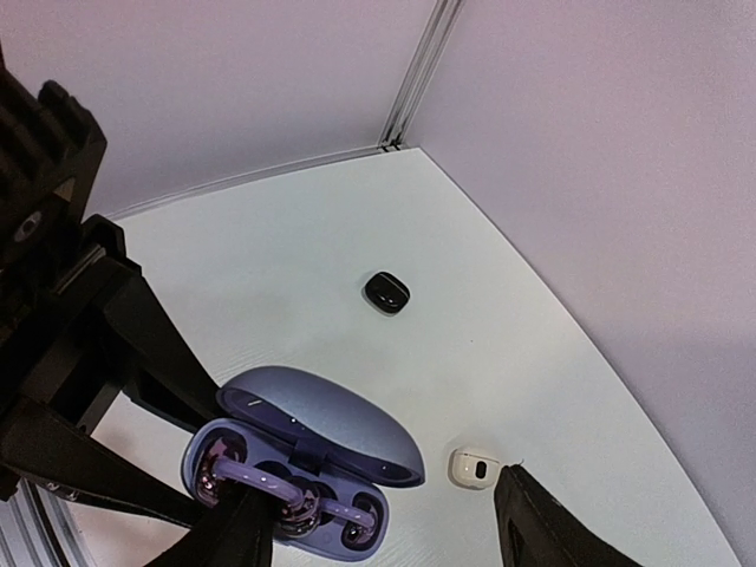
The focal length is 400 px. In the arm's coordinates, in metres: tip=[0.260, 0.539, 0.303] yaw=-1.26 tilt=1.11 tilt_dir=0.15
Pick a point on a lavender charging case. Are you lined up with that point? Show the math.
Lavender charging case: pixel (295, 419)
Spot straight below the gripper: (366, 497)
Offset right in the image: about -0.024 m
Offset up in the image: about 0.016 m
Image right, in the arm's axes = (cos(yaw), sin(yaw)) = (cos(-1.26), sin(-1.26)) = (0.306, -0.952)
Image up, in the arm's axes = (-sin(yaw), cos(yaw)) = (0.952, 0.306)
Move = offset right * image right + offset up * image up = -0.024 * (0.306, -0.952) + 0.016 * (0.952, 0.306) = (0.008, 0.028) m
Goal = tip + move = (0.260, 0.539) + (0.008, 0.028) = (0.268, 0.567) m
Distance to move = sqrt(0.008^2 + 0.028^2) = 0.029 m
Lined up (within 0.02 m)? 0.029 >= 0.02, so no
